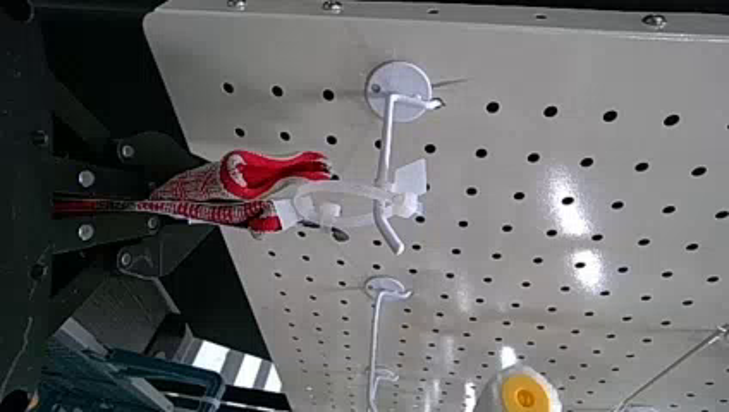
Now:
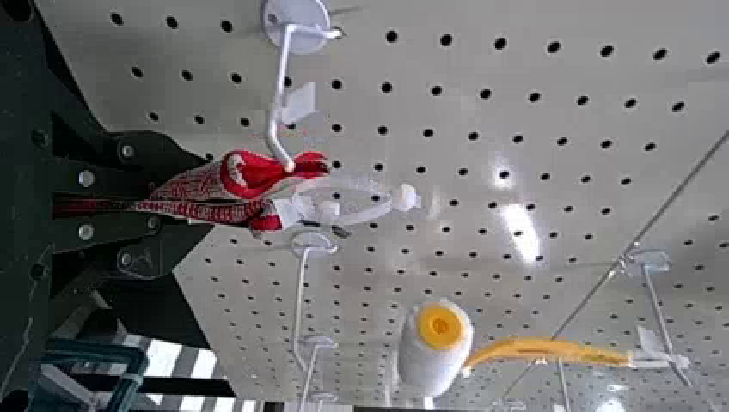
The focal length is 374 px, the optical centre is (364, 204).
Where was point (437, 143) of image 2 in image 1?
[527, 205]
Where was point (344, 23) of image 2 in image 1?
[446, 94]
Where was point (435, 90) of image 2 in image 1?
[532, 157]
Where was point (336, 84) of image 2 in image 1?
[429, 149]
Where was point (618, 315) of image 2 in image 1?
[714, 382]
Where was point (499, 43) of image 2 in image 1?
[608, 116]
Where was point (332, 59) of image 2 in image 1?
[429, 125]
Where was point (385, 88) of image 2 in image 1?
[480, 153]
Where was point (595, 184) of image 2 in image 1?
[703, 252]
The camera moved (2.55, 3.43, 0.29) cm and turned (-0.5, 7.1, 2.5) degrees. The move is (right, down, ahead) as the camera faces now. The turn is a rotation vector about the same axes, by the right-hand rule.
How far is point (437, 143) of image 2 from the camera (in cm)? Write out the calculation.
Same point in image 1: (527, 205)
Lens distortion: small
Without the rotation = (527, 205) rotated by (0.5, -7.1, -2.5) degrees = (474, 196)
Disparity in y = 196 - 143 = 53 px
Pixels from centre = 196 - 204 = -8 px
Depth = (focal length · move down - pixels from centre · move ahead) / disparity = (374 · 3.43 - (-8) · 0.29) / 53 = (1282.82 - (-2.32)) / 53 = 1285.14 / 53 = 24.2 cm
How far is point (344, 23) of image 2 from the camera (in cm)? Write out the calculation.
Same point in image 1: (446, 94)
Lens distortion: small
Without the rotation = (446, 94) rotated by (0.5, -7.1, -2.5) degrees = (394, 90)
Disparity in y = 90 - 23 = 67 px
Pixels from centre = 90 - 204 = -114 px
Depth = (focal length · move down - pixels from centre · move ahead) / disparity = (374 · 3.43 - (-114) · 0.29) / 67 = (1282.82 - (-33.06)) / 67 = 1315.88 / 67 = 19.6 cm
